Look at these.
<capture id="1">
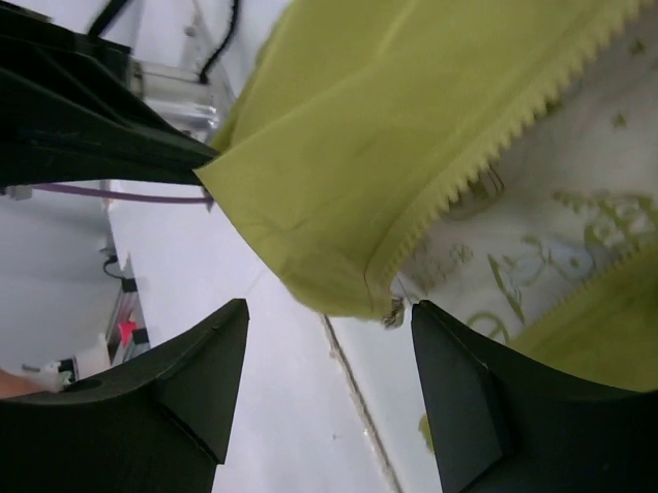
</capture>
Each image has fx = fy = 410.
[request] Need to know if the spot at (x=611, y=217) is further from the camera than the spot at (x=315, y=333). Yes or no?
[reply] No.
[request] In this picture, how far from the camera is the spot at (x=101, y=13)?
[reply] About 0.391 m.
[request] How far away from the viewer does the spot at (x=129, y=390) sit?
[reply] About 0.070 m.
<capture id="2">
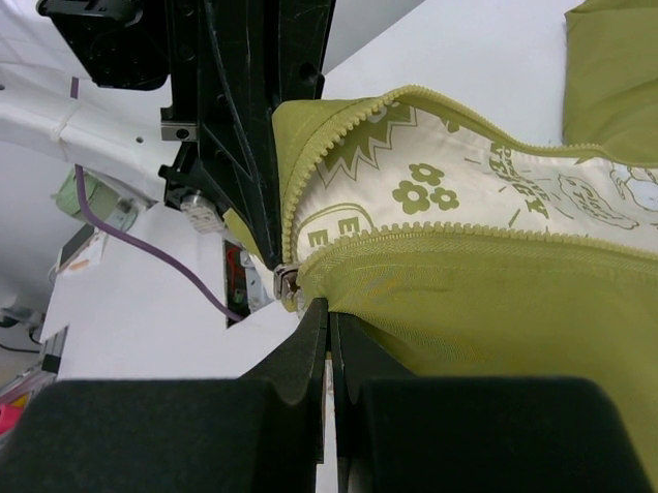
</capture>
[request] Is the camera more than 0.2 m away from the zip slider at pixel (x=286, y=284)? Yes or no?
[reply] No.
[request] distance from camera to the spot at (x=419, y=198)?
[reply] About 0.137 m.
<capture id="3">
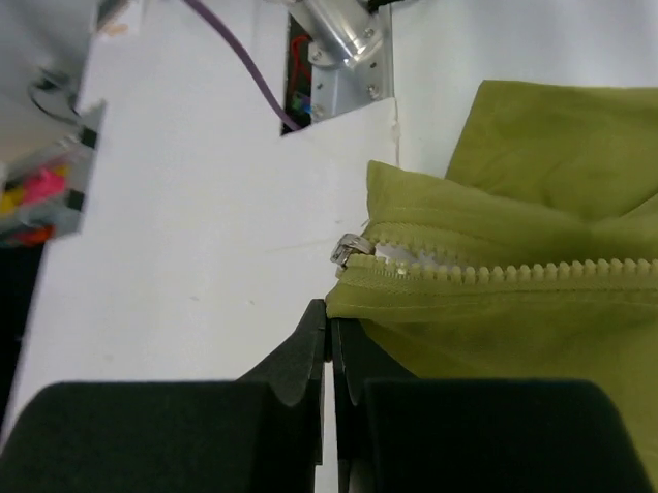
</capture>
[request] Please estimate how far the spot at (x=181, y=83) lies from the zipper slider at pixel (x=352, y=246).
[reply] About 0.545 m.
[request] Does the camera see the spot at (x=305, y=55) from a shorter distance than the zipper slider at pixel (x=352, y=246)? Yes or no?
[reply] No.
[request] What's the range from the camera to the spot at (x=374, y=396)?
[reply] About 0.036 m.
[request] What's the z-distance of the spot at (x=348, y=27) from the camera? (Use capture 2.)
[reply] About 0.687 m.
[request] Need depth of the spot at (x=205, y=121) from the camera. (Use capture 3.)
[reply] About 0.509 m.
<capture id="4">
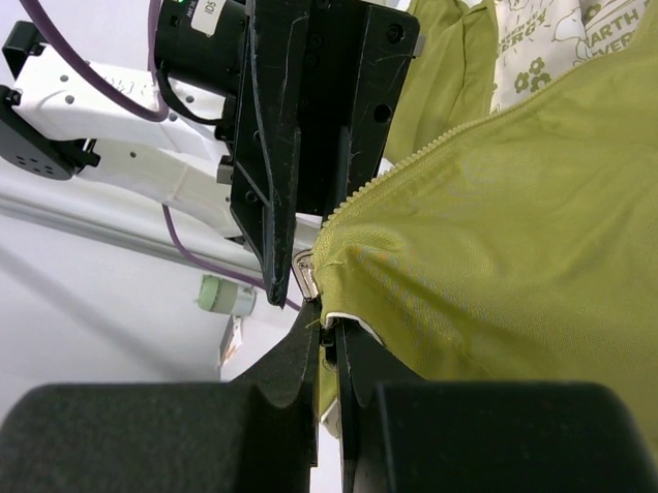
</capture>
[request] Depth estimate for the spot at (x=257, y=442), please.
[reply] About 0.045 m.
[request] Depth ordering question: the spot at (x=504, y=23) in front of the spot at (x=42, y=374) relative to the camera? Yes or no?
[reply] Yes.
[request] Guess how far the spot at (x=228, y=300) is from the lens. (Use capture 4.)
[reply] About 0.932 m.
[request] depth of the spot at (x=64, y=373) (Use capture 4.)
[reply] About 1.107 m.
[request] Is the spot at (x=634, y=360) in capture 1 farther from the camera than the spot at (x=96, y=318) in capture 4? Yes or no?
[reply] No.
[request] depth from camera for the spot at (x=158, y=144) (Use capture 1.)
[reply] About 0.154 m.
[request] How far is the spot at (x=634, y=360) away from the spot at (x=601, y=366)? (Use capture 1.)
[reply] About 0.013 m.
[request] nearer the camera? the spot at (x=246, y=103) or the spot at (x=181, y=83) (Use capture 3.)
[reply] The spot at (x=246, y=103).
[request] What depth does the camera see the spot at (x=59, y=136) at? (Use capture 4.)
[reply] About 0.369 m.
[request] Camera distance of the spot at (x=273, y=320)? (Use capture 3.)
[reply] About 0.368 m.
